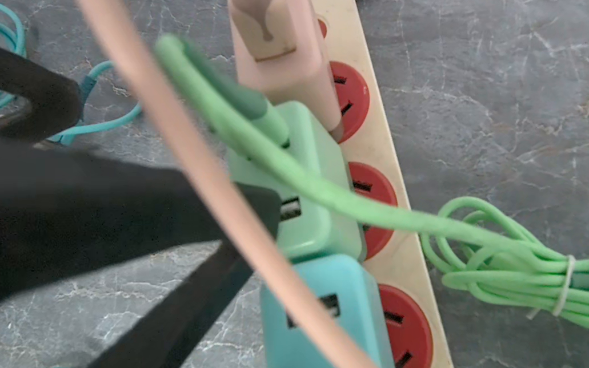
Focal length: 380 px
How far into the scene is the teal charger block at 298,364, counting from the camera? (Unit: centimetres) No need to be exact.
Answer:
approximately 8cm
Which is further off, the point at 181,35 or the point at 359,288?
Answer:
the point at 181,35
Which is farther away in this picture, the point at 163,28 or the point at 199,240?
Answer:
the point at 163,28
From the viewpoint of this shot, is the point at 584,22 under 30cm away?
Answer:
yes
